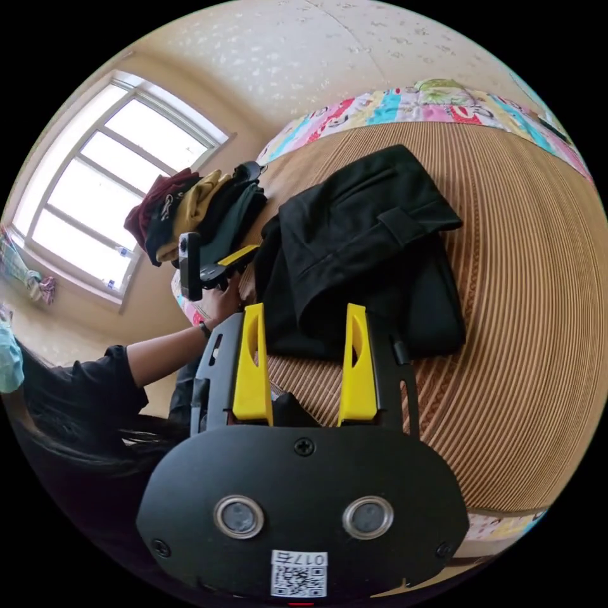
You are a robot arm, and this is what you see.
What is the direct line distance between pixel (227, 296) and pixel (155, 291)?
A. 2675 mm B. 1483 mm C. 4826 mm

B

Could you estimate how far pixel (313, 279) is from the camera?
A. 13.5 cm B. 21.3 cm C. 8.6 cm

B

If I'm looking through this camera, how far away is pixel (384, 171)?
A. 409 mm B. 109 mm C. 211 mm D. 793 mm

C

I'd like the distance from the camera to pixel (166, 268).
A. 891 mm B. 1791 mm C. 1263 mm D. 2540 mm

C

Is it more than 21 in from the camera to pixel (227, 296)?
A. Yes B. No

B

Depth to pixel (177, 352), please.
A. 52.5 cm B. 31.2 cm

B

